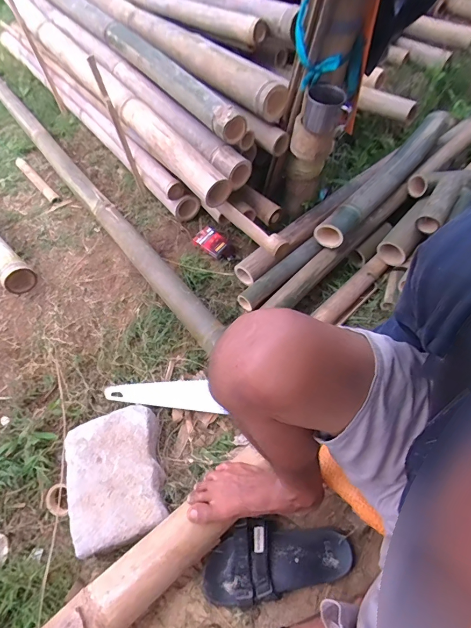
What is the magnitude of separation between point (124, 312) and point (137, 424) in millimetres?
313

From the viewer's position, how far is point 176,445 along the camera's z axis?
2.802 feet

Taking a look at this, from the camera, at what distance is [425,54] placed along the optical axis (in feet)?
5.034

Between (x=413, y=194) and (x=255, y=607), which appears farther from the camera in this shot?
(x=413, y=194)

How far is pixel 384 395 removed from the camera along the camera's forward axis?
41.1cm

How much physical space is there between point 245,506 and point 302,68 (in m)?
0.867

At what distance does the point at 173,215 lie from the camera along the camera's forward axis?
3.636 feet

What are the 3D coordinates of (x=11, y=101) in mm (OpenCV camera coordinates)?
(-878, -832, 1456)

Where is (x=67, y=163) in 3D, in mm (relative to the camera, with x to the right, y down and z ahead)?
(-546, -489, 1207)

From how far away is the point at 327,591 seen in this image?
68.1cm

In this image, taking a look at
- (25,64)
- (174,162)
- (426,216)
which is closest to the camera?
(174,162)

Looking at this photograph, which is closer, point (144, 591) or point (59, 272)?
point (144, 591)

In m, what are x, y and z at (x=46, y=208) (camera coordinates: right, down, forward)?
(-0.604, -0.338, 1.188)

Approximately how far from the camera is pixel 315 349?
347 mm

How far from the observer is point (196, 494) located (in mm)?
672

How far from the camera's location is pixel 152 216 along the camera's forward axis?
112.9 cm

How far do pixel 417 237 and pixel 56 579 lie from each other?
1.159 metres

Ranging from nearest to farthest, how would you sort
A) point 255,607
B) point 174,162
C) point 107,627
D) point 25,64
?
1. point 107,627
2. point 255,607
3. point 174,162
4. point 25,64

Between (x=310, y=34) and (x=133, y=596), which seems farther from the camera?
(x=310, y=34)

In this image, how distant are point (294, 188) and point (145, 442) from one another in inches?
30.96

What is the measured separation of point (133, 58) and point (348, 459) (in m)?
1.117

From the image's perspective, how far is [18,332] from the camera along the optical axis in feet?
3.084

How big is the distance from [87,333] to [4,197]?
0.647m
